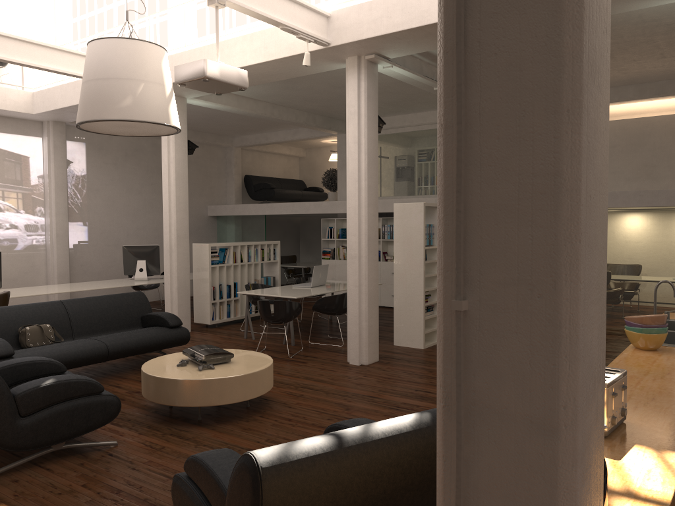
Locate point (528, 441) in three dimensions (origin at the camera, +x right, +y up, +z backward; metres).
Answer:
(0.52, -0.51, -1.60)

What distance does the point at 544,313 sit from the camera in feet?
5.10

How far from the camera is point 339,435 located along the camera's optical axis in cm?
325

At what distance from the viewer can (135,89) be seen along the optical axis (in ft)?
24.8

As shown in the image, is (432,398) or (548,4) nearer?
(548,4)

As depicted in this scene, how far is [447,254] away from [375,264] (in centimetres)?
798

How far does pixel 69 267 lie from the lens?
15379 millimetres

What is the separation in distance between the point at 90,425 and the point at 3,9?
41.6 feet

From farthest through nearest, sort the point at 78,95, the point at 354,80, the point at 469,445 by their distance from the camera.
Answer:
the point at 78,95
the point at 354,80
the point at 469,445

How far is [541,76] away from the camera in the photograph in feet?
5.03

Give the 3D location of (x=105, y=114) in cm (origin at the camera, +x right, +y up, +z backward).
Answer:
(-296, 176, -745)

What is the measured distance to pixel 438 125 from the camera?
1.74 m

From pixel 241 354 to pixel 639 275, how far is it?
902cm

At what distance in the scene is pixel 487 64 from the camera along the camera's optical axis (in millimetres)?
1618

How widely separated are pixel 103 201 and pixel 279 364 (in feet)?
31.0

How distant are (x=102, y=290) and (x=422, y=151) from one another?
980 cm

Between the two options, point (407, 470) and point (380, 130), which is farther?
point (380, 130)

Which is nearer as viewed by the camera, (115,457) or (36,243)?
(115,457)

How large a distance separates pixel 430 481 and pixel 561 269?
2.46 metres

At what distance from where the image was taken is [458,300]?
1.67 meters

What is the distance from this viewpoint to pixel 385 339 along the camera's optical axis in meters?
11.7

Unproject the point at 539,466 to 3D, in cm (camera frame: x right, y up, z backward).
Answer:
(55, -58, -158)

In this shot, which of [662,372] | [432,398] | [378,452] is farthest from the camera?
[432,398]
